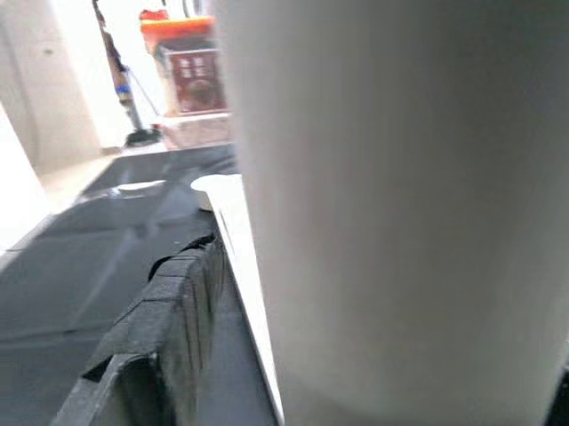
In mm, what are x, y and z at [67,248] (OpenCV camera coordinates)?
(-300, 54, 495)

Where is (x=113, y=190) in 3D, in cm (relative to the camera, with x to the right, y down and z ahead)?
(-32.7, -3.6, 68.5)

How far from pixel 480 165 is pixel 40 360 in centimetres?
38.3

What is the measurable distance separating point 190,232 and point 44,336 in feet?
0.675

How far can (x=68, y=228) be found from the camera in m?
0.551

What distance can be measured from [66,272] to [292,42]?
48.8 centimetres

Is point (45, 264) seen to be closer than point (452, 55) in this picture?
No

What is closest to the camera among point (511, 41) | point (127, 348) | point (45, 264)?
point (511, 41)

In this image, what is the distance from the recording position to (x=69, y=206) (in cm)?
63.3

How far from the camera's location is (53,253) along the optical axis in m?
0.486

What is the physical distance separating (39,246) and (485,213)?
0.599 meters

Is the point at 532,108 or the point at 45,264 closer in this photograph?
the point at 532,108

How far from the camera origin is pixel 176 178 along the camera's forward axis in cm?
70.6

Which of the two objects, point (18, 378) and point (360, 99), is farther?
point (18, 378)

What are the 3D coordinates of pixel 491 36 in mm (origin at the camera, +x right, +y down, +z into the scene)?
(20, -17, 35)

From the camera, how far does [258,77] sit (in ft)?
0.156

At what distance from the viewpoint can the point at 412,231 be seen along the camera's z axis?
1.71 inches

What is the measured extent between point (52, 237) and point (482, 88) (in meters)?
0.618

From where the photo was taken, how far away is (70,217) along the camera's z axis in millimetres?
590

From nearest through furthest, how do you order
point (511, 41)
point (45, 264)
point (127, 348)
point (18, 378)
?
point (511, 41), point (127, 348), point (18, 378), point (45, 264)

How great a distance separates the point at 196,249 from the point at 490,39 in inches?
3.10

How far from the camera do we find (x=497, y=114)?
0.038 metres

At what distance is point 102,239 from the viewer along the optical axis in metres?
0.509
